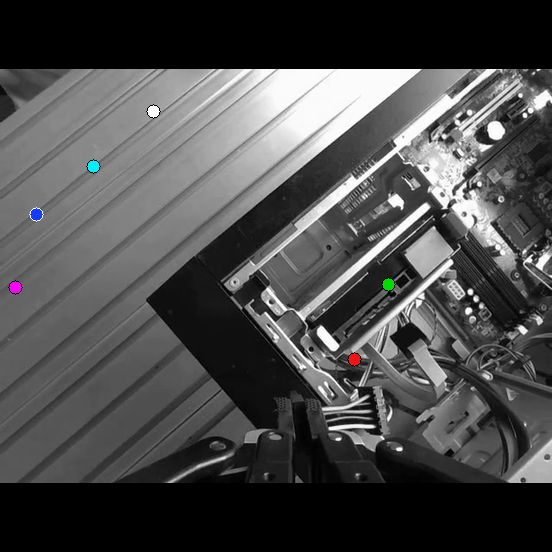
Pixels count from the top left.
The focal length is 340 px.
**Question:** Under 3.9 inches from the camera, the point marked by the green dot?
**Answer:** no

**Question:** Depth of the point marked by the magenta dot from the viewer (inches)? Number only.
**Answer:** 13.5

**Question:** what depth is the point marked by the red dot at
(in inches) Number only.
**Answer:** 11.1

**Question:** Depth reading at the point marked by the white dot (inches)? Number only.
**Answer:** 14.0

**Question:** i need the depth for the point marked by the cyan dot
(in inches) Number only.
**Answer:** 13.8

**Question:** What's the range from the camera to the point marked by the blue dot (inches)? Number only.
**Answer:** 13.6

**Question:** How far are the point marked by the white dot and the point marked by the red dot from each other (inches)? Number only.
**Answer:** 12.6

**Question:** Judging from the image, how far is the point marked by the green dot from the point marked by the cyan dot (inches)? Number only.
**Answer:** 12.5

